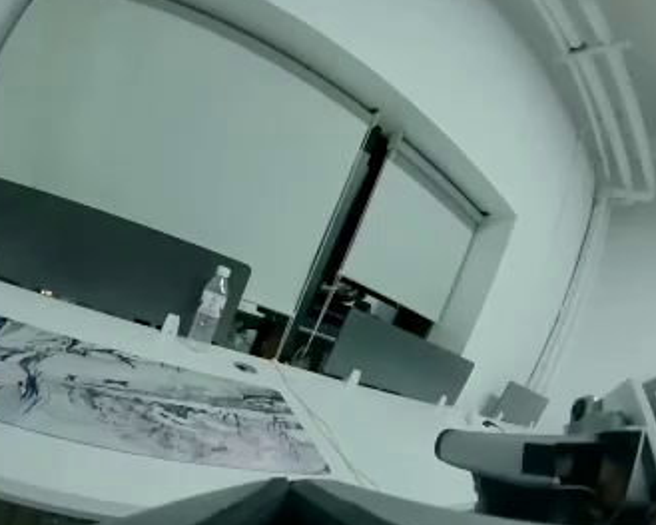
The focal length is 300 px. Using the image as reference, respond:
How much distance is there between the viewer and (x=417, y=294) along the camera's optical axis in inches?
58.84

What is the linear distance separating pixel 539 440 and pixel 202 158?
1.02 m

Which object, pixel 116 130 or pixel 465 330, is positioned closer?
pixel 116 130

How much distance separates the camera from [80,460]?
0.703ft

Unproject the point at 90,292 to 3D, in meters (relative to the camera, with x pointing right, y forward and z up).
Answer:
(-0.595, 0.627, -0.048)

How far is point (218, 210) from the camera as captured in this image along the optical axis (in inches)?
37.21

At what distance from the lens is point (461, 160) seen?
1.32 metres

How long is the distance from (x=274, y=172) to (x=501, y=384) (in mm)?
1803

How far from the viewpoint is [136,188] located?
2.679 ft

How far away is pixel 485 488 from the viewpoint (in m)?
0.17

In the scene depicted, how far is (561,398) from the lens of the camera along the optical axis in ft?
6.26

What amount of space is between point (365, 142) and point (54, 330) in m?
1.18

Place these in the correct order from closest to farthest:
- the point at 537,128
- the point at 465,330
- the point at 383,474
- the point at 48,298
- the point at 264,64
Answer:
the point at 383,474 → the point at 48,298 → the point at 264,64 → the point at 465,330 → the point at 537,128

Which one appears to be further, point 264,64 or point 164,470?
point 264,64

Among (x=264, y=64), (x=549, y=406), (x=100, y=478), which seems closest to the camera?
(x=100, y=478)

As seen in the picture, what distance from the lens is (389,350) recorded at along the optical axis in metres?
1.08

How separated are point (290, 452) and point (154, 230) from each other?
0.61 meters

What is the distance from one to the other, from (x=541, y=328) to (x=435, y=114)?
1.65 meters

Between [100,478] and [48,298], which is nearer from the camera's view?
[100,478]

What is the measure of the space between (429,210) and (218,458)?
1.40m

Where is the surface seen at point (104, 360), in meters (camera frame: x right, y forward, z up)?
(-0.408, 0.441, -0.162)

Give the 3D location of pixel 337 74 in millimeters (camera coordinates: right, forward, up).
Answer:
(48, 1081, 694)

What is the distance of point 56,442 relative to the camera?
0.22m
